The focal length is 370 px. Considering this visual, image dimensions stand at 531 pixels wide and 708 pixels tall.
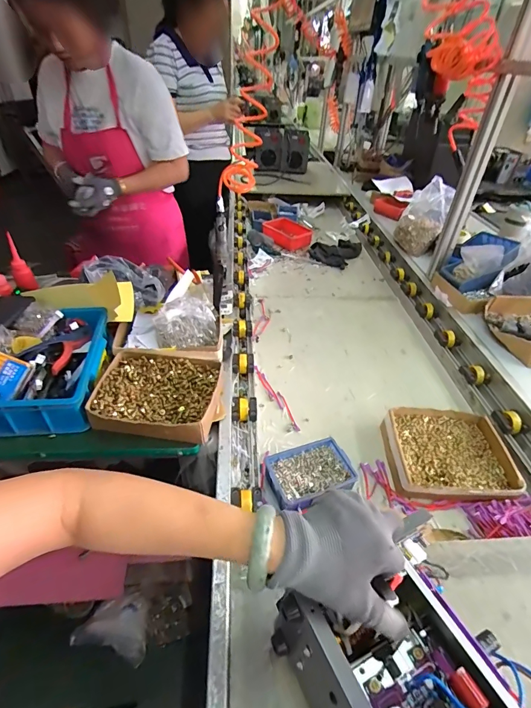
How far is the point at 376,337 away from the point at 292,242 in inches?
26.65

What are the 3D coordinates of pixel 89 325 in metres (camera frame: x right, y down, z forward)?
(-0.374, -0.061, 0.784)

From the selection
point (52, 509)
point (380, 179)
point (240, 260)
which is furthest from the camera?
point (380, 179)

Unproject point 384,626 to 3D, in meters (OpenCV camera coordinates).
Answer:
(0.103, 0.236, 0.319)

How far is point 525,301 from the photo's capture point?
3.250 ft

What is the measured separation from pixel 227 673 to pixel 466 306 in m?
0.993

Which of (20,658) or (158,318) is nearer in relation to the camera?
(158,318)

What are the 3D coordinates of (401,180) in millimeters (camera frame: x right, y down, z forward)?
(644, -822, 1748)

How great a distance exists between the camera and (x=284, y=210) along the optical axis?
1.771 meters

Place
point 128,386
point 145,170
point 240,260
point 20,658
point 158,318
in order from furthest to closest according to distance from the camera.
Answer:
1. point 240,260
2. point 145,170
3. point 20,658
4. point 158,318
5. point 128,386

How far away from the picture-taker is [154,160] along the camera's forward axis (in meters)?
1.148

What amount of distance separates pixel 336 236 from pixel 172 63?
0.930m

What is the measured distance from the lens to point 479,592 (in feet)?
1.602

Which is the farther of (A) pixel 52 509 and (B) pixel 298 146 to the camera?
(B) pixel 298 146

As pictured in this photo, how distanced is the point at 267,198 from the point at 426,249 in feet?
3.189

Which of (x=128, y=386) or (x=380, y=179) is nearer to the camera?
(x=128, y=386)

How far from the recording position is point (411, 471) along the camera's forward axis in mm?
676

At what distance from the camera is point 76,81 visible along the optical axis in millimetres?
998

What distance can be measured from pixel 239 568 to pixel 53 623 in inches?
32.52

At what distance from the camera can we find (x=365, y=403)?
85.9 centimetres

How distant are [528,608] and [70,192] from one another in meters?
1.386

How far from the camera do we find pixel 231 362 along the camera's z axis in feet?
2.728

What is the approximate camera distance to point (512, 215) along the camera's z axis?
53.44 inches
